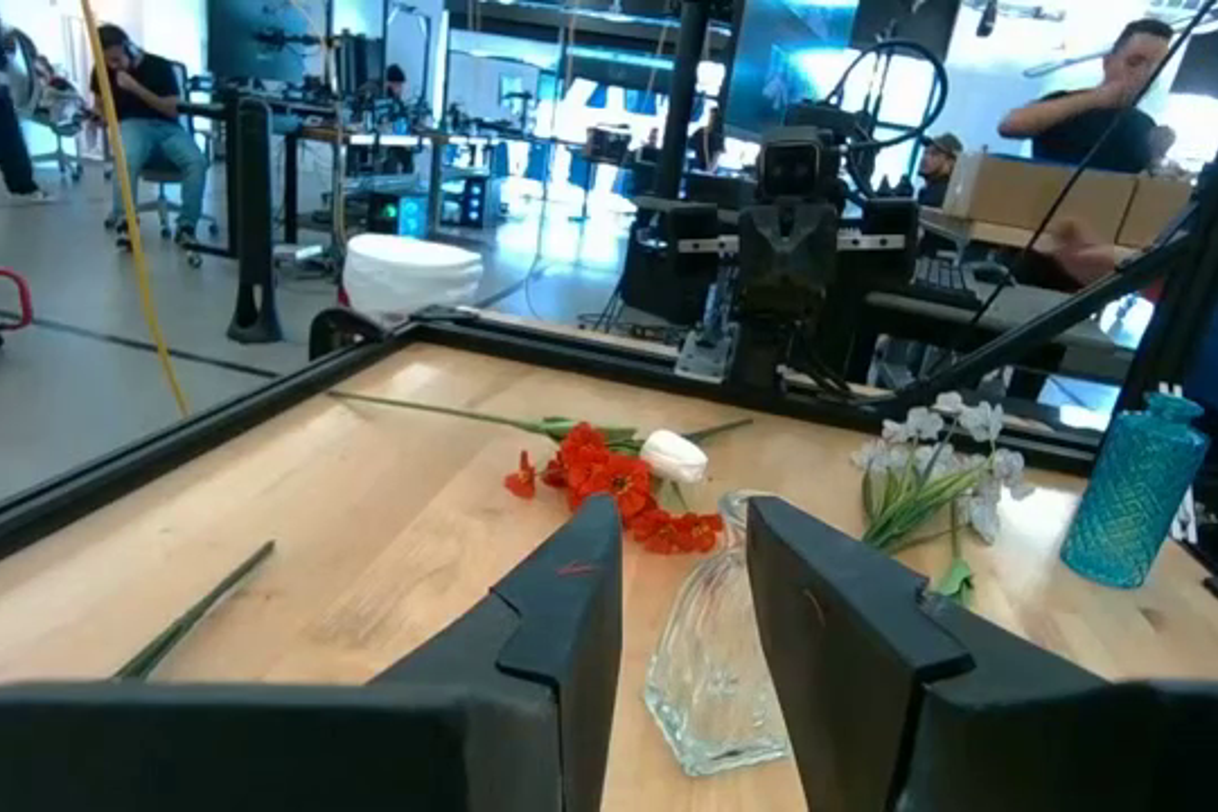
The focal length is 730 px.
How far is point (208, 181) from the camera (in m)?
4.113
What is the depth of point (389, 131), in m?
4.542
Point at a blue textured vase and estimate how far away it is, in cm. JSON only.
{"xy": [1153, 452], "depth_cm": 49.1}
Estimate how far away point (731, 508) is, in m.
0.297
